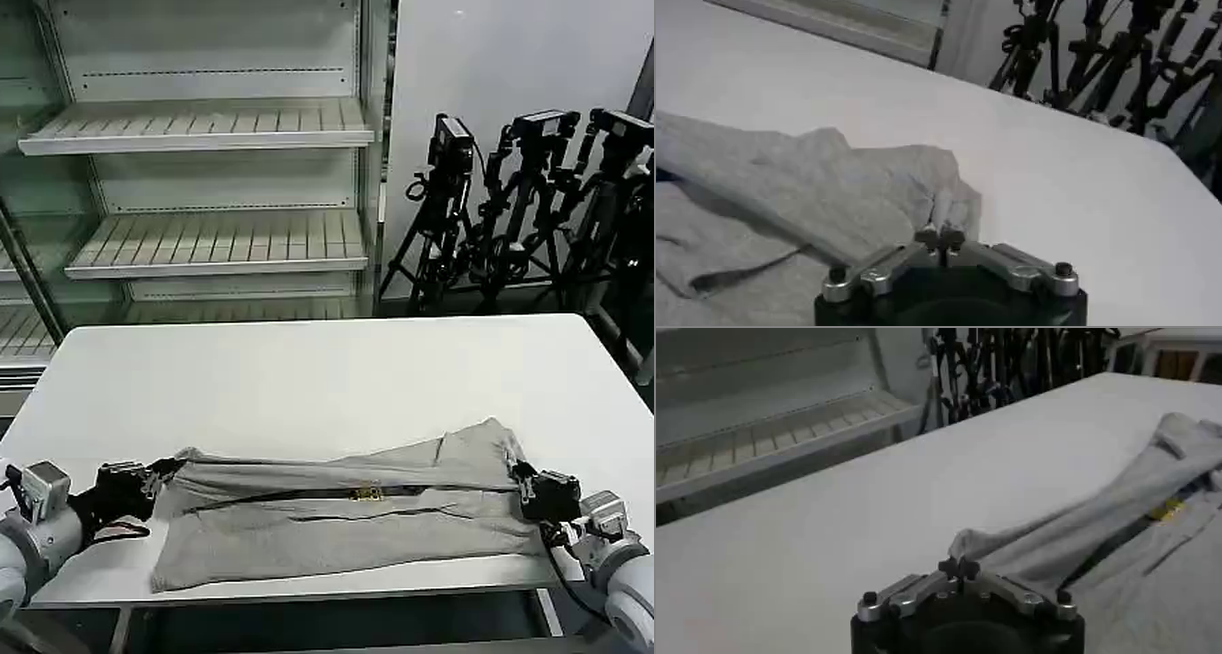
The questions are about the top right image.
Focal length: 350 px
Q: The spot at pixel (1153, 267) to the cloth at (907, 191), how far in inches? Round it.
A: 8 in
Q: Tell me the distance from the viewpoint to the cloth at (907, 191). Answer in inches. Round it.
A: 11 in
Q: what is distance of the spot at pixel (1068, 220) to the camera
Answer in inches. Round it.
A: 12 in
Q: What's the camera depth reading for the spot at pixel (1153, 267) in inches? Round it.
A: 11 in
Q: closer to camera: the spot at pixel (974, 33) or the spot at pixel (1115, 21)?
A: The spot at pixel (1115, 21)
Q: Give me the depth of the spot at pixel (696, 235). Answer in inches. Round it.
A: 8 in
